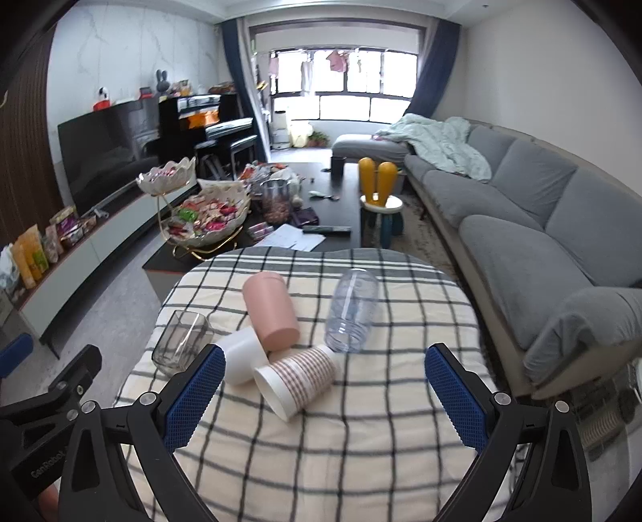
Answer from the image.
How far from the camera would you say the striped paper cup at x=297, y=378 is?
(A) 10.0 in
(B) 5.6 in
Answer: A
How far from the camera would you say the dark coffee table at x=333, y=209 is?
(A) 36.9 in
(B) 21.2 in
(C) 64.2 in
Answer: A
How far from the camera would you say the pink cup at x=271, y=309 is?
(A) 62.5 in
(B) 28.6 in
(C) 13.1 in
(D) 6.0 in
Answer: C
How far from the camera would you say the small stool at x=381, y=209 is?
(A) 32.7 in
(B) 51.6 in
Answer: B
How far from the camera would you say the checked cloth at x=361, y=442 is?
(A) 4.4 in
(B) 9.6 in
(C) 46.2 in
(D) 21.0 in
Answer: B
How far from the camera would you say the white cup at x=241, y=357 is?
(A) 17.0 in
(B) 10.9 in
(C) 26.5 in
Answer: B
Hey, how wide's the pink cup at x=271, y=309?
(A) 1.8 in
(B) 3.8 in
(C) 2.6 in
(D) 1.2 in
Answer: C
Quick question, how long is the pink cup at x=271, y=309?
(A) 4.8 in
(B) 2.2 in
Answer: A
